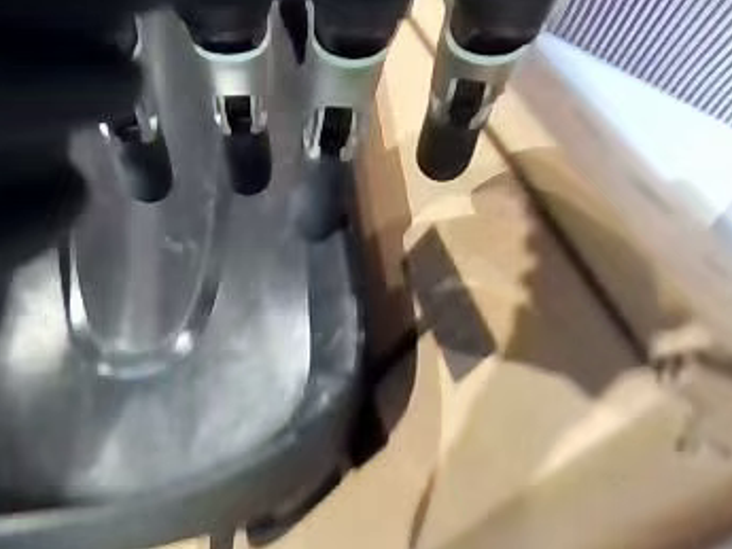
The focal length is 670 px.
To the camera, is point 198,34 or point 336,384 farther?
point 336,384

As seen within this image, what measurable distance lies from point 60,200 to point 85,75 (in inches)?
0.51

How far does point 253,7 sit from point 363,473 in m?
0.122

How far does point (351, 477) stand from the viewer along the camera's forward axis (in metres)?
0.176

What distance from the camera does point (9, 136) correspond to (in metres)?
0.058

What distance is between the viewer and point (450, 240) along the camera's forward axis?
0.197 m

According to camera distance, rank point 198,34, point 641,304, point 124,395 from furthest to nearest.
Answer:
point 124,395 → point 641,304 → point 198,34

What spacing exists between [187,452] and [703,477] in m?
0.120

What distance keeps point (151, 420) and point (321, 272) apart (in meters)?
0.066

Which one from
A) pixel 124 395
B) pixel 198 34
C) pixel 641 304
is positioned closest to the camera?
pixel 198 34

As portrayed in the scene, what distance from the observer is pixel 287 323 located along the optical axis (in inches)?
7.09

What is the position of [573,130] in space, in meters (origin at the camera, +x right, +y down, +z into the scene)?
(0.060, -0.042, 0.210)

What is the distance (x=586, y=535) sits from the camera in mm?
161

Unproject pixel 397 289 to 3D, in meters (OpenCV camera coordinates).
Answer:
(0.009, 0.004, 0.197)

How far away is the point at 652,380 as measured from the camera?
0.146 metres

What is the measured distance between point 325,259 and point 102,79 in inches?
4.75

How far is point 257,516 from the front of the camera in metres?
0.180

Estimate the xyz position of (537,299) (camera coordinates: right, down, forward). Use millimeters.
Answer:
(41, 6, 172)

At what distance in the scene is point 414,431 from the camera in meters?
0.173

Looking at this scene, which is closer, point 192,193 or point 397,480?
point 397,480

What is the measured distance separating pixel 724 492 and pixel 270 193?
133mm

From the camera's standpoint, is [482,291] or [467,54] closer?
[467,54]

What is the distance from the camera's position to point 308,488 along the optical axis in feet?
0.577
